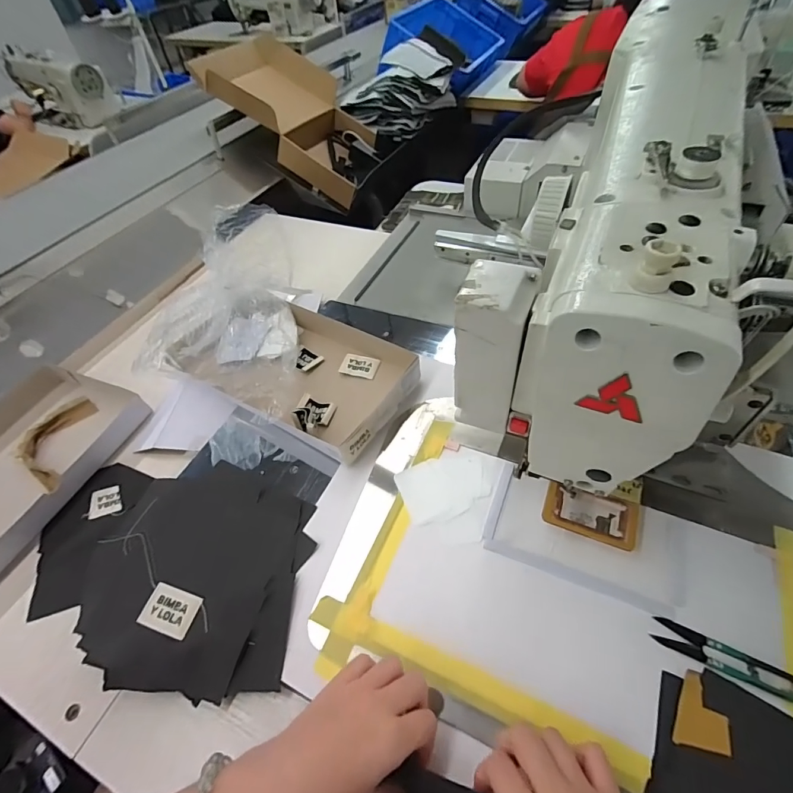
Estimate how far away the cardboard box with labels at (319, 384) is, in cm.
54.0
